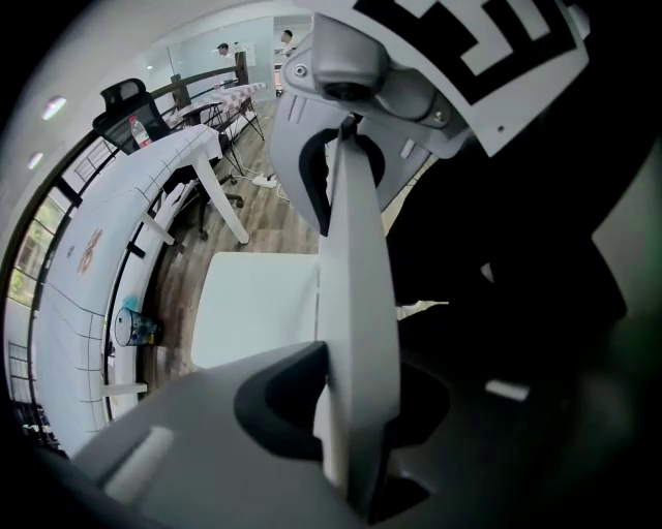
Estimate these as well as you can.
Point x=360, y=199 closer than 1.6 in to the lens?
No.
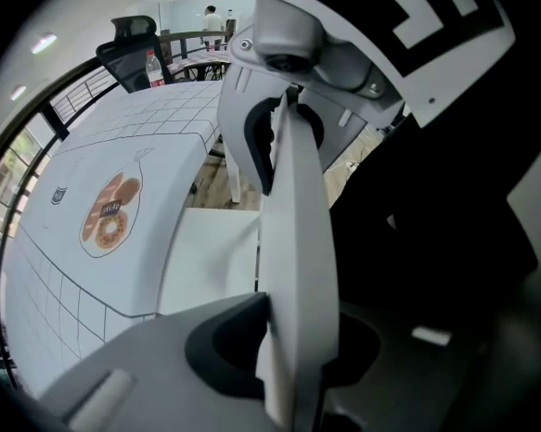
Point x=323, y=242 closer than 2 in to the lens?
No.
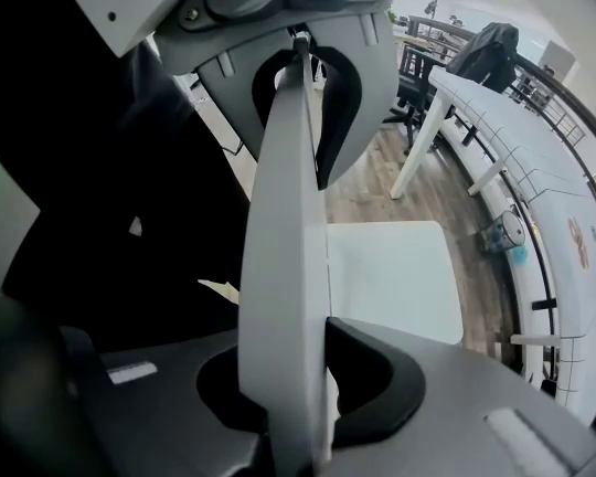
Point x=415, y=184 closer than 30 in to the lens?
No.
